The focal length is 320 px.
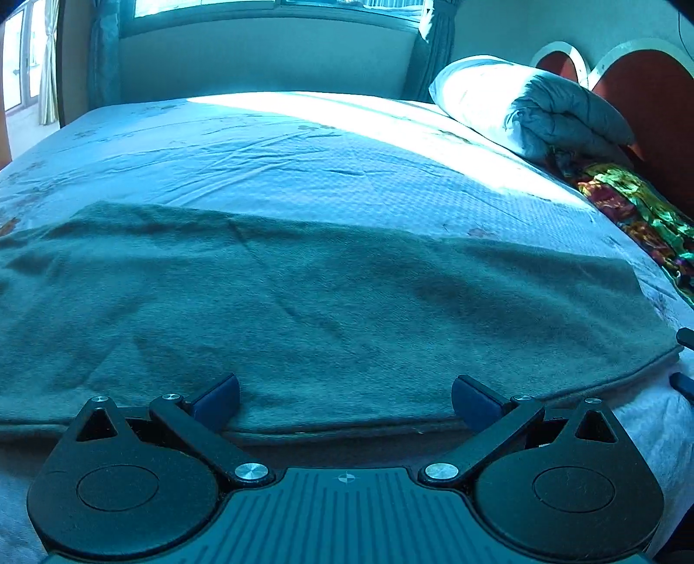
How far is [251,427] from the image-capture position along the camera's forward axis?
0.130 metres

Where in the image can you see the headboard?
(651, 87)

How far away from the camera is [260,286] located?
0.200 metres

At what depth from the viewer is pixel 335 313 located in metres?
0.193

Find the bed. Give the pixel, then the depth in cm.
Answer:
(347, 165), 39.5 cm

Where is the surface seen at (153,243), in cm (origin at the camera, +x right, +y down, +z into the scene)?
(-14.8, -4.4, 21.3)

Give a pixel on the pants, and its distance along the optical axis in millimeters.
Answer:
(330, 304), 197 millimeters

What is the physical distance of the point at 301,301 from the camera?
195mm

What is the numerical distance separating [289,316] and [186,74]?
64.01 inches

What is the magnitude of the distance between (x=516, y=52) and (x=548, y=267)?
5.334 ft

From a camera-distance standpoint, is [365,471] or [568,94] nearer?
[365,471]

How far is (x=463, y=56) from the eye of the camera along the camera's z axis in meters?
1.268

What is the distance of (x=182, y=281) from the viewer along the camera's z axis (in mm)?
190

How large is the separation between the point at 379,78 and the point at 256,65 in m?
0.628

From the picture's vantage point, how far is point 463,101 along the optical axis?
771 mm

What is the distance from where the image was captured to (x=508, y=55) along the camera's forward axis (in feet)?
3.805

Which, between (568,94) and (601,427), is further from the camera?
(568,94)

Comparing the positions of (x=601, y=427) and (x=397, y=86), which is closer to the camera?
(x=601, y=427)

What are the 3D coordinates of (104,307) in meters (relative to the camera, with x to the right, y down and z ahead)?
(-0.154, 0.004, 0.164)

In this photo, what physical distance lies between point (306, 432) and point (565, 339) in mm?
193

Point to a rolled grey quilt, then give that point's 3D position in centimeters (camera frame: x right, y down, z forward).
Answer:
(542,113), at (46.7, -44.9, 57.4)
